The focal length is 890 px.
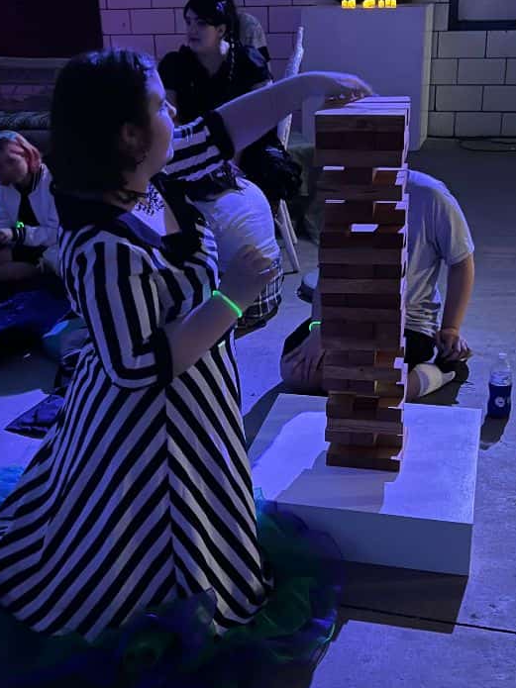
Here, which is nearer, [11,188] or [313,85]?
[313,85]

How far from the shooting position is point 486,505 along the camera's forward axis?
2.35 m

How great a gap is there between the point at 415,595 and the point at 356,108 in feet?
3.70

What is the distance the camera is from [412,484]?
85.9 inches

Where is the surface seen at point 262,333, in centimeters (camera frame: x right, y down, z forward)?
(2, -4, 360)

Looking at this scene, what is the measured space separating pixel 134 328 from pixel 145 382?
4.0 inches

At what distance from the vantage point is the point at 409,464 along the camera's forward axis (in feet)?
7.46

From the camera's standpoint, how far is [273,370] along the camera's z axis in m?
3.23

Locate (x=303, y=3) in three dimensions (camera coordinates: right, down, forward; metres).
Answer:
(0.34, -2.54, 6.74)

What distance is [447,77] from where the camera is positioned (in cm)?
680

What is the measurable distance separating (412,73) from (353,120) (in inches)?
184

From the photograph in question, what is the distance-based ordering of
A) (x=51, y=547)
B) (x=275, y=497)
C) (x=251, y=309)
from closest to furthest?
(x=51, y=547) → (x=275, y=497) → (x=251, y=309)

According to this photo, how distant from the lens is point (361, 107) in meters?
2.06

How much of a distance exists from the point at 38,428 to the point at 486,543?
1463 mm

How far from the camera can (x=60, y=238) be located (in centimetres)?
168

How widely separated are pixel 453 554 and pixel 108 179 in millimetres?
1171

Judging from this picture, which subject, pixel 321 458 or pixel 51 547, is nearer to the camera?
pixel 51 547

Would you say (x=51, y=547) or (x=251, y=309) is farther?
(x=251, y=309)

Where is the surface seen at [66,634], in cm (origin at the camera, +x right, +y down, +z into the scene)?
(-39, 59, 178)

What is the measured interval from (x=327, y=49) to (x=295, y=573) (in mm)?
5033

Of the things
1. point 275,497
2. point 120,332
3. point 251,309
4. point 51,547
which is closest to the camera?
point 120,332

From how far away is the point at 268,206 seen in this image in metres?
3.80

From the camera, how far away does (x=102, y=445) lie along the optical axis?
5.66ft
